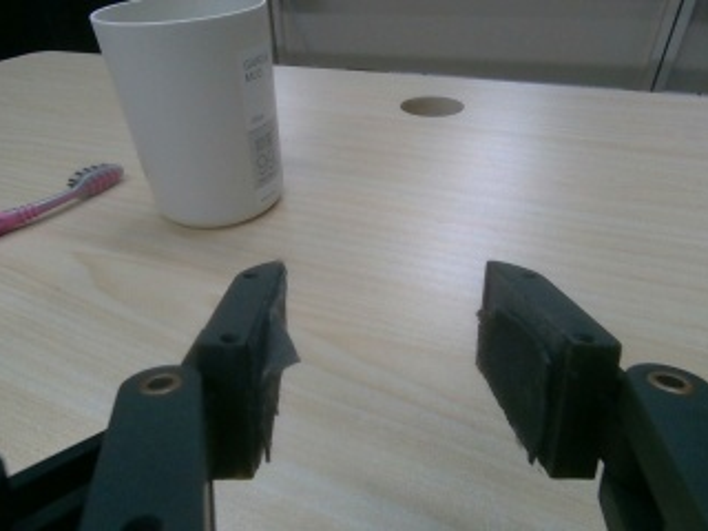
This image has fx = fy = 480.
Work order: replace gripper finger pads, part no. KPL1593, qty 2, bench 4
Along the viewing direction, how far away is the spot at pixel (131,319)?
Around 18.8 centimeters
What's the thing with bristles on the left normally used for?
Brushing teeth
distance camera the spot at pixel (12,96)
Around 44.5 centimeters
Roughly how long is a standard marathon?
A marathon is about 42.2 km long.
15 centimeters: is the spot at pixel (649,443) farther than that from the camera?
No
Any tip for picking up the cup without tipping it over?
Grip it evenly from both sides
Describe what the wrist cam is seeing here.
A white cup and a pink toothbrush sit on a light wood-grain table, with two dark gripper fingers in the foreground.
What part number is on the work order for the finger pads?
KPL1593
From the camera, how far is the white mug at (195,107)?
Around 20.2 centimeters
